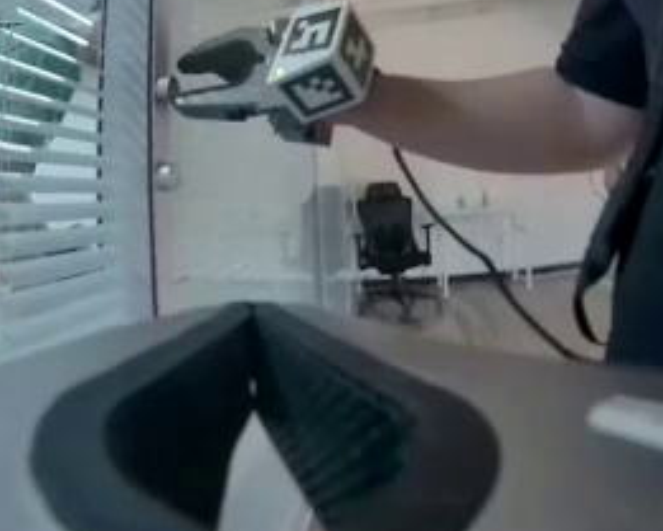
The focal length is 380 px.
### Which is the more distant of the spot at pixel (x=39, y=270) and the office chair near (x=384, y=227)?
the office chair near (x=384, y=227)

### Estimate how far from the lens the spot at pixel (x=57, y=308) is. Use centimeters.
27.5 cm

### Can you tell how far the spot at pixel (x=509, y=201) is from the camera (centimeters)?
352.2 cm

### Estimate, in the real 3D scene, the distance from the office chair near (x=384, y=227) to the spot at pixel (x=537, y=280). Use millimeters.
1505 mm

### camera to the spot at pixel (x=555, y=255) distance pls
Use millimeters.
3586 mm

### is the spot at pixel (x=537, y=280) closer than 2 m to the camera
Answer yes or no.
no

